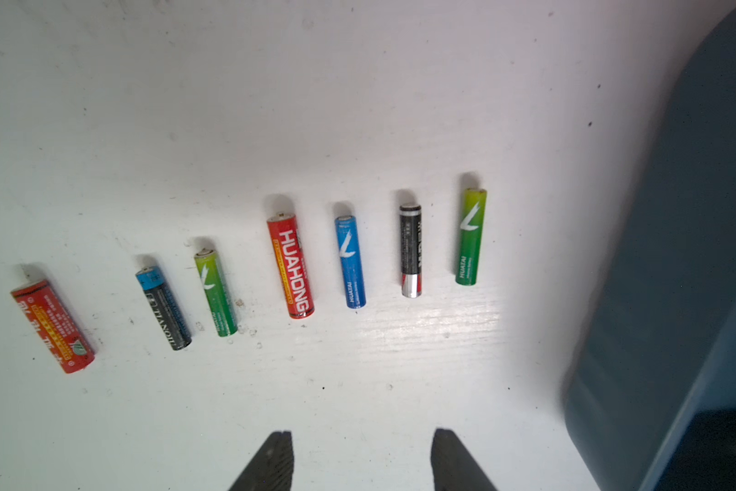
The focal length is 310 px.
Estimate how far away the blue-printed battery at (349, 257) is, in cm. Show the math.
True span ≈ 4.4 cm
Edges: (344, 215), (357, 308)
Span in pixels = √((357 − 344)² + (308 − 215)²) = 94 px
Depth = focal length × true span ÷ span in pixels = 310 × 4.4 ÷ 94 = 14.5 cm
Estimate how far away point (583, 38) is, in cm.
12.3
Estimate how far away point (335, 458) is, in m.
0.206
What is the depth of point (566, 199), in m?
0.145
